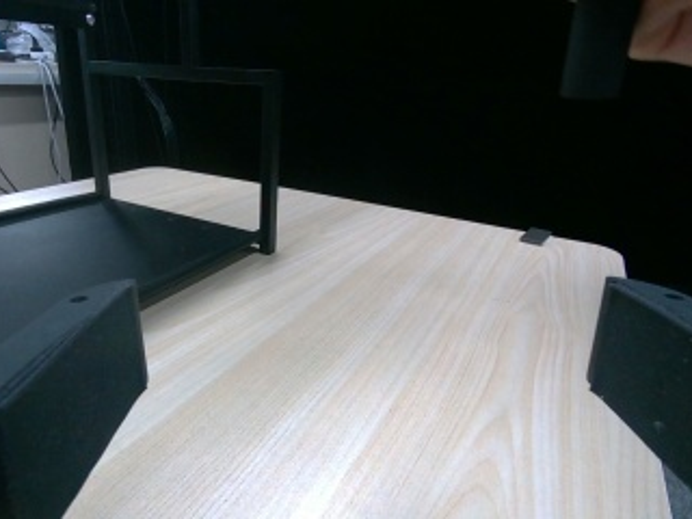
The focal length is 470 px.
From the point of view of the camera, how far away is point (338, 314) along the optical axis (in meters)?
0.29

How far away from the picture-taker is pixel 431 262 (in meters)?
0.39

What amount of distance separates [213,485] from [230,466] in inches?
0.40

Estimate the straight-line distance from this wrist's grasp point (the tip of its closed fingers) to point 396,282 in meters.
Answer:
0.23

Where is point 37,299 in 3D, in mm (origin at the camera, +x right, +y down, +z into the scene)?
(-180, 23, 266)

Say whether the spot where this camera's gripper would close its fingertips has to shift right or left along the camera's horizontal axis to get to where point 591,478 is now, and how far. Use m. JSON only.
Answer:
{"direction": "right", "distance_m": 0.088}

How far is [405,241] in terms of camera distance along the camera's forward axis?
1.414ft

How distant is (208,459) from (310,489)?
41mm

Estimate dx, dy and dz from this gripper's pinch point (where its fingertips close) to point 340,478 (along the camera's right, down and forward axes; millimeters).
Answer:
(-7, 73, 58)

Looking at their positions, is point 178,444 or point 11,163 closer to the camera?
point 178,444

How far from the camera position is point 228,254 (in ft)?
1.12

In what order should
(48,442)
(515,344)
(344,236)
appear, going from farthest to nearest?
(344,236) → (515,344) → (48,442)

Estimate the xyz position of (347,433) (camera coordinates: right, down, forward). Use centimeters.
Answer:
(0.0, 7.2, 19.4)

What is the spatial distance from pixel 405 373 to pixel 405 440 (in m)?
0.05

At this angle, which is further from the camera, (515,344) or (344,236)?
(344,236)

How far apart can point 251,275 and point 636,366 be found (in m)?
0.28

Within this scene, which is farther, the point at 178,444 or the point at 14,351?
the point at 178,444

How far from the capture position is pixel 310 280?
33.7cm

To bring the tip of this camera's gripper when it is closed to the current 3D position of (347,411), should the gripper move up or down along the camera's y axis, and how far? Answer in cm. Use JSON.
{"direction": "down", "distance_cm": 5.9}

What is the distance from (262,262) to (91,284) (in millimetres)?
120

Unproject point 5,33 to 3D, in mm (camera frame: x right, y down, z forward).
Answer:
(-1244, -826, 1659)

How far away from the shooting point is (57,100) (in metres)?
1.61

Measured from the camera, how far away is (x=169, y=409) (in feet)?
0.65

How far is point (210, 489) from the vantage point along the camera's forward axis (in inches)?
6.40

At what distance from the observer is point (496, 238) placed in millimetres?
459

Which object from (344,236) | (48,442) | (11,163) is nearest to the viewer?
(48,442)

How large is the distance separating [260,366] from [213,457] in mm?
62
